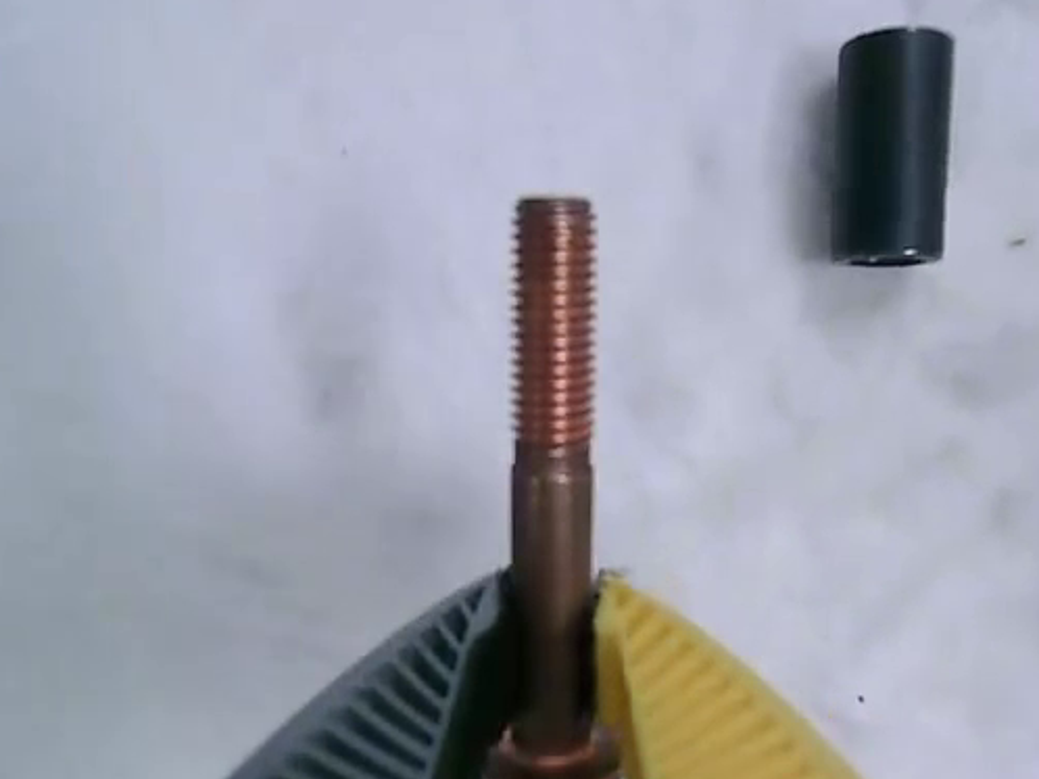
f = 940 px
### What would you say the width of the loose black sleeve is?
about 0.017 m

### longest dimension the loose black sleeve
about 0.036 m

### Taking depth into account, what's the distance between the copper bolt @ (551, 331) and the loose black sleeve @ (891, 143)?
about 0.072 m

